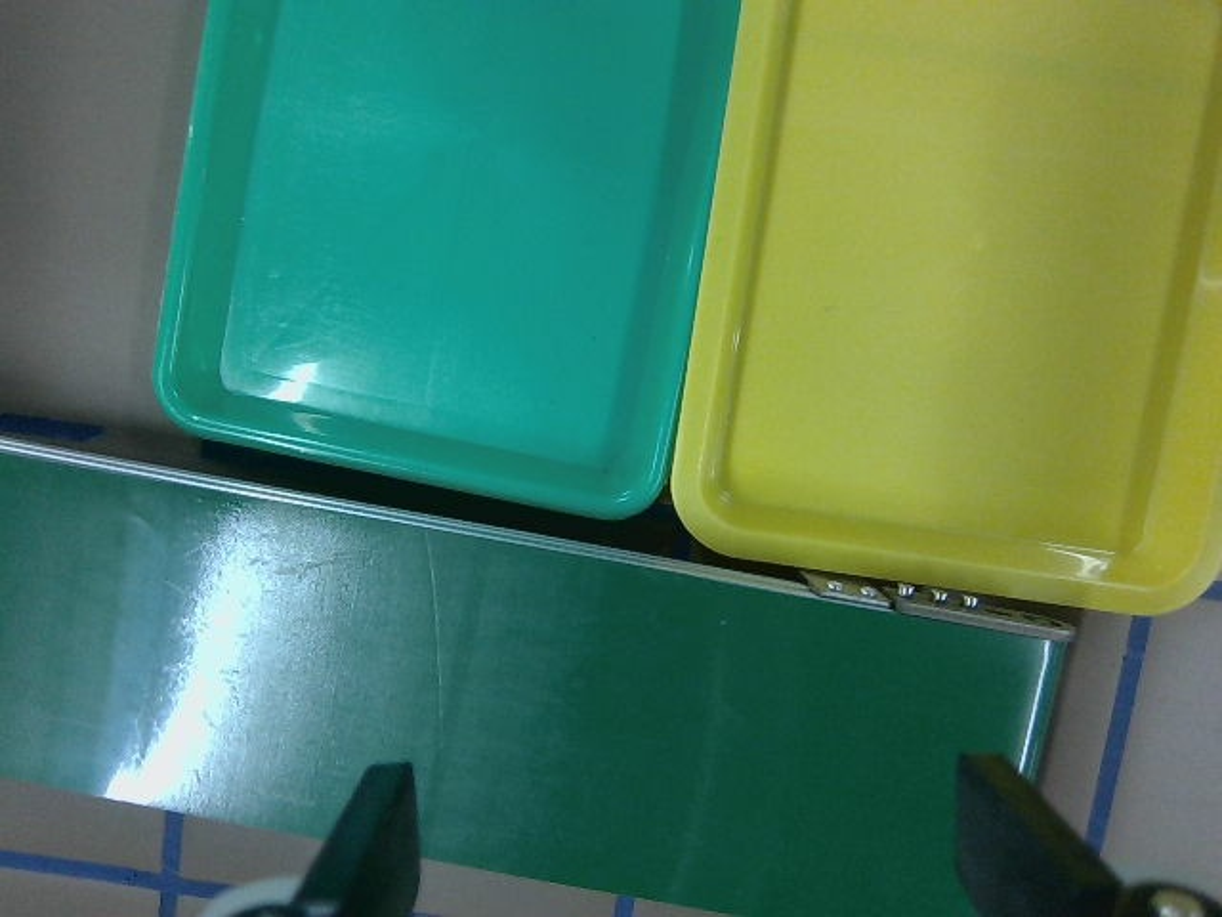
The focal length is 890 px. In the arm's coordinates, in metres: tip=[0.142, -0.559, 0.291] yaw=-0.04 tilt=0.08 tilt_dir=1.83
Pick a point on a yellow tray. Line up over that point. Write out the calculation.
Yellow tray: pixel (957, 367)
Where the gripper would land: (657, 576)
Error right in the picture ~ 0.149 m
Error up in the picture ~ 0.091 m
Picture right, in the arm's axes = (cos(yaw), sin(yaw)) = (cos(-0.04), sin(-0.04)) = (0.999, -0.040)
Picture up, in the arm's axes = (-sin(yaw), cos(yaw)) = (0.040, 0.999)
Move = error right * picture right + error up * picture up = 0.149 * (0.999, -0.040) + 0.091 * (0.040, 0.999) = (0.152, 0.085) m
Target = tip + move = (0.142, -0.559) + (0.152, 0.085) = (0.294, -0.474) m
Distance to move = sqrt(0.152**2 + 0.085**2) = 0.174 m
Already lined up (within 0.02 m)? 0.174 >= 0.02, so no
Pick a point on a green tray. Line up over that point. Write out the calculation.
Green tray: pixel (440, 234)
Where the gripper would land: (657, 576)
Error right in the picture ~ -0.103 m
Error up in the picture ~ 0.162 m
Picture right, in the arm's axes = (cos(yaw), sin(yaw)) = (cos(-0.04), sin(-0.04)) = (0.999, -0.040)
Picture up, in the arm's axes = (-sin(yaw), cos(yaw)) = (0.040, 0.999)
Move = error right * picture right + error up * picture up = -0.103 * (0.999, -0.040) + 0.162 * (0.040, 0.999) = (-0.096, 0.166) m
Target = tip + move = (0.142, -0.559) + (-0.096, 0.166) = (0.046, -0.393) m
Distance to move = sqrt((-0.096)**2 + 0.166**2) = 0.192 m
Already lined up (within 0.02 m)? 0.192 >= 0.02, so no
